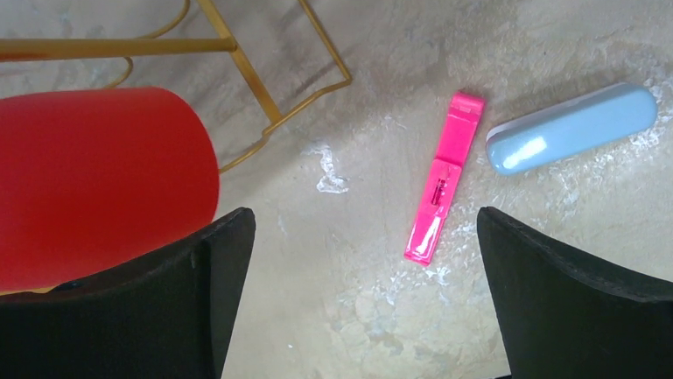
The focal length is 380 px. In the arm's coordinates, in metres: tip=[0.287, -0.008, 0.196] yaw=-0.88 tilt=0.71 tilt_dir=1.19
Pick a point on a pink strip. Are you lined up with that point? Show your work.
Pink strip: at (466, 105)
Going straight down, the gripper lands at: (450, 137)
Offset right in the image ≈ 0.011 m
Offset up in the image ≈ 0.026 m
Image right, in the arm's axes = (cos(yaw), sin(yaw)) = (cos(-0.88), sin(-0.88)) = (0.637, -0.771)
Image up, in the arm's axes = (-sin(yaw), cos(yaw)) = (0.771, 0.637)
Move = offset right × image right + offset up × image up = 0.011 × (0.637, -0.771) + 0.026 × (0.771, 0.637) = (0.027, 0.008) m
Target = tip + move = (0.287, -0.008) + (0.027, 0.008) = (0.314, 0.000) m
Length of the move = √(0.027² + 0.008²) = 0.028 m
Lined up (within 0.02 m)? 0.028 ≥ 0.02, so no
